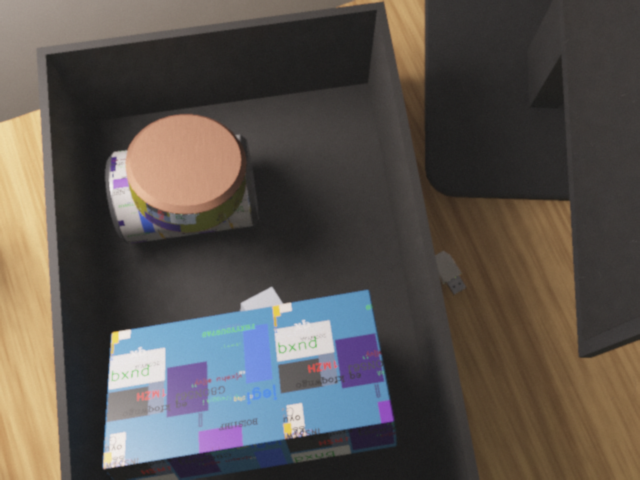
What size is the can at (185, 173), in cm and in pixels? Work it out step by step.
Physical size ≈ 8.2 cm
Edges: (126, 173), (245, 173)
Size in the image = 245 - 126 = 119 px
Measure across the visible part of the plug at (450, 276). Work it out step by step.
Physical size ≈ 3.5 cm
Edges: (437, 254), (459, 291)
Size in the image = √((459 - 437)² + (291 - 254)²) = 43 px
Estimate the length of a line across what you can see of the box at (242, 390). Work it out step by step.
Physical size ≈ 17.7 cm
Edges: (106, 413), (383, 367)
Size in the image = √((383 - 106)² + (413 - 367)²) = 281 px
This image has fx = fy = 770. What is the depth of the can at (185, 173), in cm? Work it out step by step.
Distance from the camera = focal length · physical size / size in the image = 770 · 8.2 / 119 = 53.1 cm
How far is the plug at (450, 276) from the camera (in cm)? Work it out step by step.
Distance from the camera = focal length · physical size / size in the image = 770 · 3.5 / 43 = 62.7 cm
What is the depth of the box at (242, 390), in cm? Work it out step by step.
Distance from the camera = focal length · physical size / size in the image = 770 · 17.7 / 281 = 48.5 cm
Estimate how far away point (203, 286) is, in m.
0.635
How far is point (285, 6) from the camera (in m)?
1.000
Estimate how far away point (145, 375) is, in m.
0.497
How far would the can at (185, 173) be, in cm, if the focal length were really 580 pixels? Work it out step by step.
Distance from the camera = focal length · physical size / size in the image = 580 · 8.2 / 119 = 40.0 cm
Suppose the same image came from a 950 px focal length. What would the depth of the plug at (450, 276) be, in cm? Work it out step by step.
Distance from the camera = focal length · physical size / size in the image = 950 · 3.5 / 43 = 77.3 cm
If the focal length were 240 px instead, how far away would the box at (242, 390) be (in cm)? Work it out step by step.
Distance from the camera = focal length · physical size / size in the image = 240 · 17.7 / 281 = 15.1 cm
